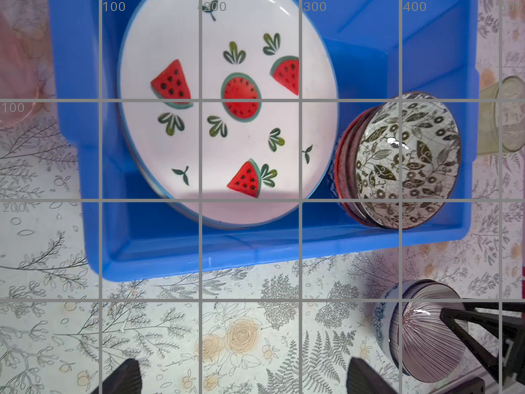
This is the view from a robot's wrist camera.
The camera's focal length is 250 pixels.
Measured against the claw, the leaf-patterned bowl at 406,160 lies right.
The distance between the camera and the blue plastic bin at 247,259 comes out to 18.0 centimeters.
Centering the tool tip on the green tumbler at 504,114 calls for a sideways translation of 30.8 centimeters to the right.
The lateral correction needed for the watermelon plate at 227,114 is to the left.
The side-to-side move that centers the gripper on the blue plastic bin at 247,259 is 0.3 centimeters to the right.
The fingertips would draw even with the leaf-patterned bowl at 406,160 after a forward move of 21.9 centimeters.
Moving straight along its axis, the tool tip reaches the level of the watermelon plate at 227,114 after 19.1 centimeters.
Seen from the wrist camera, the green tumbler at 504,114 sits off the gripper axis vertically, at 7.2 centimeters up.
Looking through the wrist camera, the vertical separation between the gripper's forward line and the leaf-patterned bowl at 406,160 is 3.0 centimeters up.
